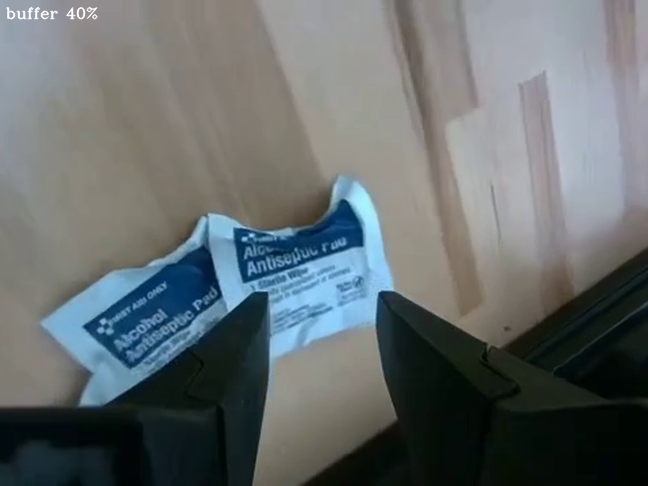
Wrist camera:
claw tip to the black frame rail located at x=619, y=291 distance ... 14.4 cm
